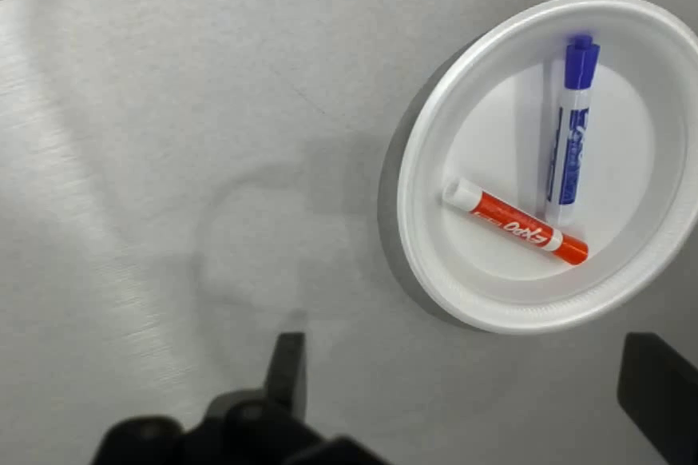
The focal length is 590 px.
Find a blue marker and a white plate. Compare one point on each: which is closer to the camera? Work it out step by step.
Blue marker: pixel (581, 50), depth ≈ 33.6 cm
White plate: pixel (499, 284), depth ≈ 42.7 cm
Depths: 33.6 < 42.7
Answer: blue marker
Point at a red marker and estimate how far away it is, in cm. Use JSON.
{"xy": [467, 196], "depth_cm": 37.5}
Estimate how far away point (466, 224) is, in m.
0.402
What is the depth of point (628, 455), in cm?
55.1
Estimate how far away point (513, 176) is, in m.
0.395
